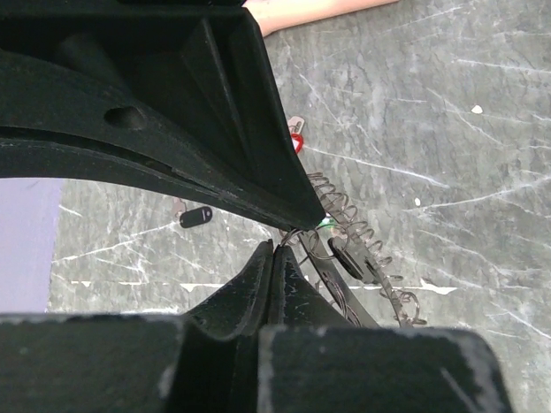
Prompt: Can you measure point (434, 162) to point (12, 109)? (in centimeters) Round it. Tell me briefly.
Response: Point (12, 109) lies at a distance from point (434, 162) of about 36 cm.

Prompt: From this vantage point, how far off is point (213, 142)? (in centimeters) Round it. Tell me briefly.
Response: Seen from the camera, point (213, 142) lies at a depth of 12 cm.

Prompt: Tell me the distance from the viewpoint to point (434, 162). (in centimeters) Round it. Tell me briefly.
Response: Measured from the camera, point (434, 162) is 37 cm away.

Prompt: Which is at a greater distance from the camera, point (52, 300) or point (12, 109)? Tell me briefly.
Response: When point (52, 300) and point (12, 109) are compared by camera distance, the farther is point (52, 300).

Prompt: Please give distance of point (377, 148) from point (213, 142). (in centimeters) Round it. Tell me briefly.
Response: From point (377, 148) to point (213, 142) it is 32 cm.

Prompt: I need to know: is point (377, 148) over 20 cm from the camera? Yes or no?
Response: Yes.

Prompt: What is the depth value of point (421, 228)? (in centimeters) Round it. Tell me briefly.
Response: From the lens, point (421, 228) is about 37 cm away.

